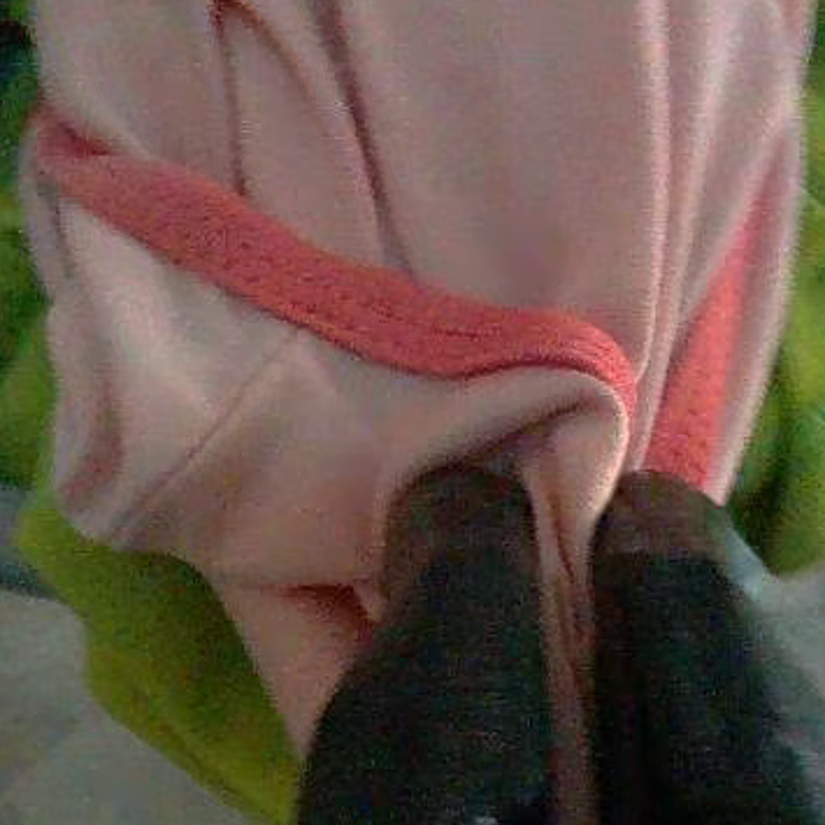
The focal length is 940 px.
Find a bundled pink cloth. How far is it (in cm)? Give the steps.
Location: (403, 194)
Opposite edges: (57, 416), (749, 423)
Size in the image = √((749 − 57)² + (423 − 416)²) = 692 px
Physical size ≈ 8.2 cm
Distance from the camera = focal length × physical size / size in the image = 940 × 8.2 / 692 = 11.1 cm
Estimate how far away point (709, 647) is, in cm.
6.5
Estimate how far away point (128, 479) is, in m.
0.10
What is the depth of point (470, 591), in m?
0.07
